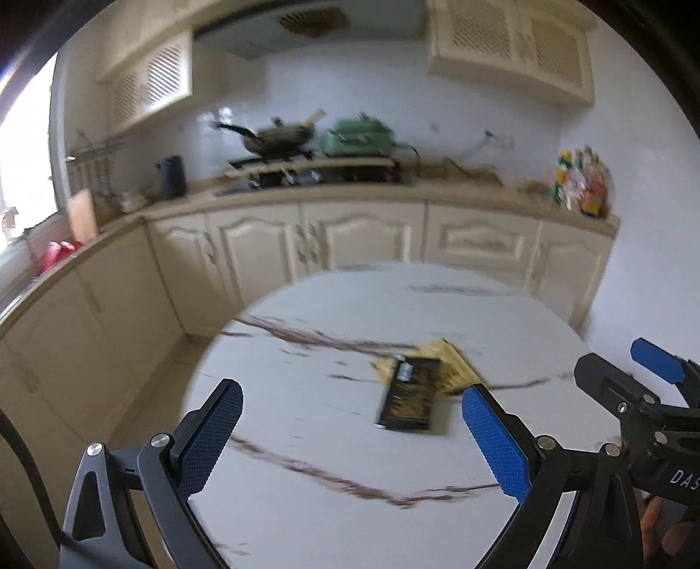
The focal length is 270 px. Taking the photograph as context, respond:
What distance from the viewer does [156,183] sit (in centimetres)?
143.1

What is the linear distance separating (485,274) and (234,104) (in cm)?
154.4

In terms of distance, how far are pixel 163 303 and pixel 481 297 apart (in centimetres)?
139.9

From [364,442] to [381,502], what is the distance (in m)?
0.060

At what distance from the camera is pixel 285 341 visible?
34.5 centimetres

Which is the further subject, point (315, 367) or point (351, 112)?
point (351, 112)

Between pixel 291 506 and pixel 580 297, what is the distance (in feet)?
4.134

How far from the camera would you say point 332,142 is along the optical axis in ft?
2.783

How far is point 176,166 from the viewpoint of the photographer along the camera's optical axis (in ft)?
3.613

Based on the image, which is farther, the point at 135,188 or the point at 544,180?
the point at 135,188

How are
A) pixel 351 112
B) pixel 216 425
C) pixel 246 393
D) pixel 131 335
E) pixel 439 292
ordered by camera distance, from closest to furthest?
1. pixel 216 425
2. pixel 246 393
3. pixel 439 292
4. pixel 131 335
5. pixel 351 112

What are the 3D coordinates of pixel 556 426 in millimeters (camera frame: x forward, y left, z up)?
(206, -212, -124)

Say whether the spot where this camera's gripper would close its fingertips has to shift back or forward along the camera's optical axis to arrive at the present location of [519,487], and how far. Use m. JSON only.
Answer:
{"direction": "back", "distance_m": 0.073}

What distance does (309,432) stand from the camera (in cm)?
23.4

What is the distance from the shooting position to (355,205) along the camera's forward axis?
85.7 centimetres

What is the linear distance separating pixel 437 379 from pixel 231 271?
3.335 ft

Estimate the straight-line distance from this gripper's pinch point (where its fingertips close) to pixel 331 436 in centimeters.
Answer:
13.1

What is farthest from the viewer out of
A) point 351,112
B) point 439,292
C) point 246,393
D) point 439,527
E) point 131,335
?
point 351,112

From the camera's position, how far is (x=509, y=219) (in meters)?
0.790

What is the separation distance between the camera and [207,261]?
106.1cm

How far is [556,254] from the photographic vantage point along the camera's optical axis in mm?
815

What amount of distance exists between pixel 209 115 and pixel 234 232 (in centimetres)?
94.2

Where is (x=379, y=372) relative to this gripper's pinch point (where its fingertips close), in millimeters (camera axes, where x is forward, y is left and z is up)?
(165, -31, -38)

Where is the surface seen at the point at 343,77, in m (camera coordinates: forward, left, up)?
(1.025, 0.041, 1.137)

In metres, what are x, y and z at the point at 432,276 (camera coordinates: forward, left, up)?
(0.477, -0.145, 0.052)

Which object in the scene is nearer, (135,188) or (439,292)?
(439,292)

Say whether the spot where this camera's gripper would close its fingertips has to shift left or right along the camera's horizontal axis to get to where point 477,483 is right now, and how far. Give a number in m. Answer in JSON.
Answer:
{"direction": "right", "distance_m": 0.105}
